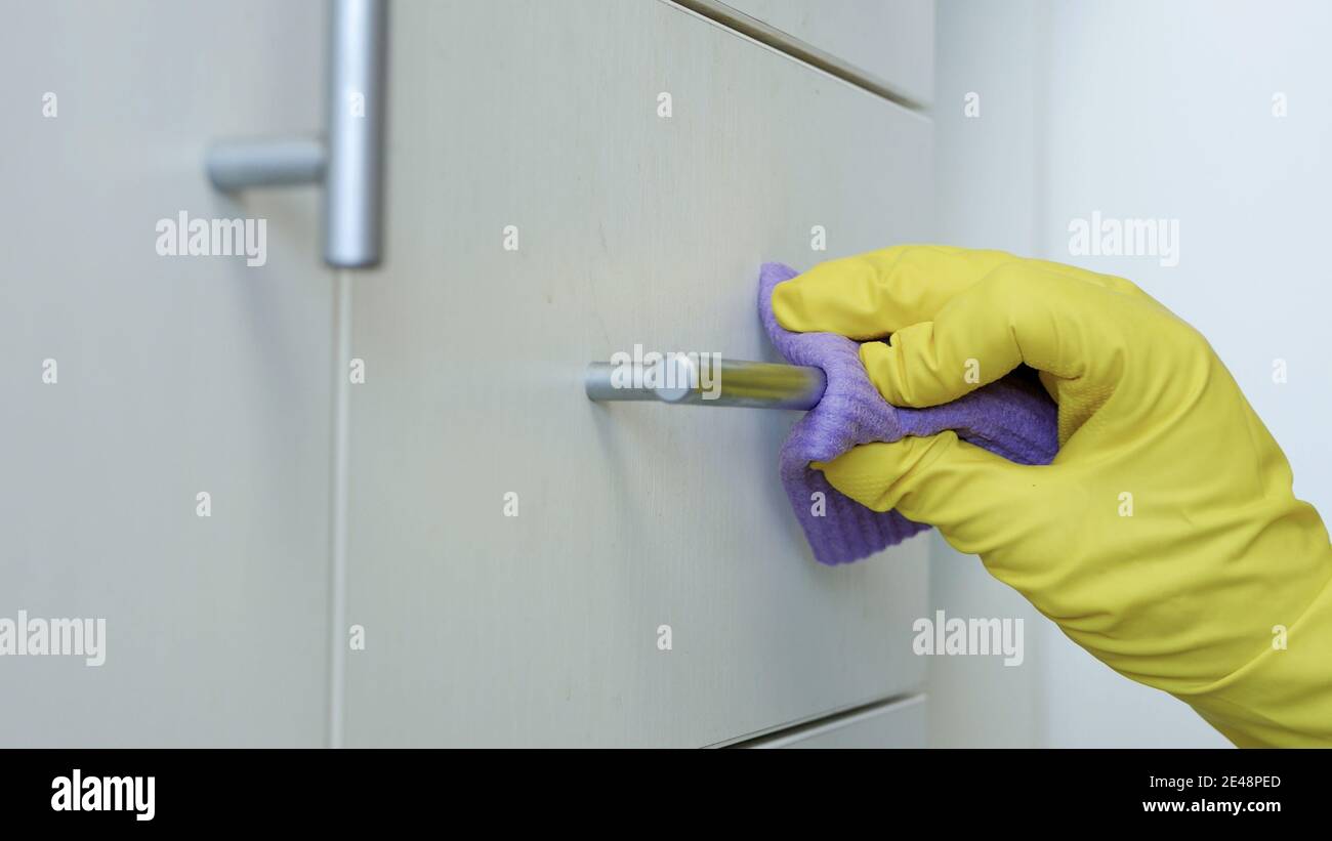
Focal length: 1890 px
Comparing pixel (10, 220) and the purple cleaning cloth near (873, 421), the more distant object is the purple cleaning cloth near (873, 421).
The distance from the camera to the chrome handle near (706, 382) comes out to 53 cm.
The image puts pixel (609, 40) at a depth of 57 cm.
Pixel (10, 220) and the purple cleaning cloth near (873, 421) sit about 27 cm from each other.
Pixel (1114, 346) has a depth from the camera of 58 cm.
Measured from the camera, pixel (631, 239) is 58 cm away.
